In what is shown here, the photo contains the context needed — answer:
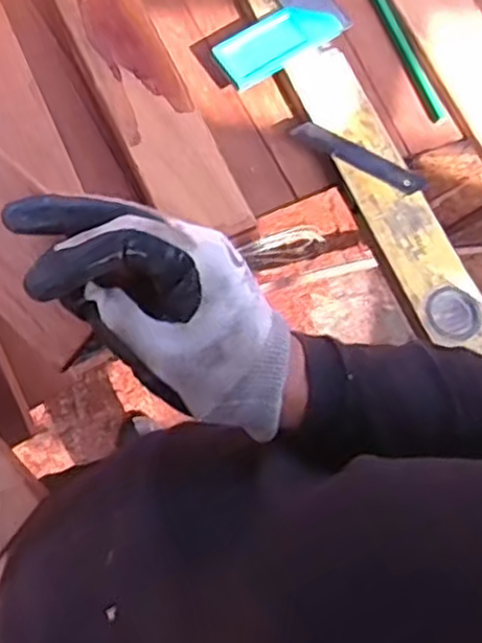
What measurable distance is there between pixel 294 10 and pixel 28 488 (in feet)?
1.330

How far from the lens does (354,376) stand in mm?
386

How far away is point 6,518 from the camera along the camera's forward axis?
401 mm

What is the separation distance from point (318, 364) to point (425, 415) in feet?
0.178

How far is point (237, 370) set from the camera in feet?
1.155

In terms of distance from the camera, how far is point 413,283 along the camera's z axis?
0.560 metres

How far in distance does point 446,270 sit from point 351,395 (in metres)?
0.214

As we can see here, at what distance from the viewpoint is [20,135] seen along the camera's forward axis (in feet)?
1.764

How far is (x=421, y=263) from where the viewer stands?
563mm

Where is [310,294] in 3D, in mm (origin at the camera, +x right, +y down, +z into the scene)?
(122, -59, 1447)

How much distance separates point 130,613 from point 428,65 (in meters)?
0.489

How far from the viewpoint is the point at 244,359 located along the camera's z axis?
13.80 inches

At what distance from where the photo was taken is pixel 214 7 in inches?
23.64

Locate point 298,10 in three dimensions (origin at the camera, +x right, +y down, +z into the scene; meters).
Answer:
(0.045, -0.245, 0.574)

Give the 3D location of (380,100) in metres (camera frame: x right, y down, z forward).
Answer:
(0.110, -0.180, 0.607)

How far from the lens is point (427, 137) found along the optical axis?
61.2 centimetres
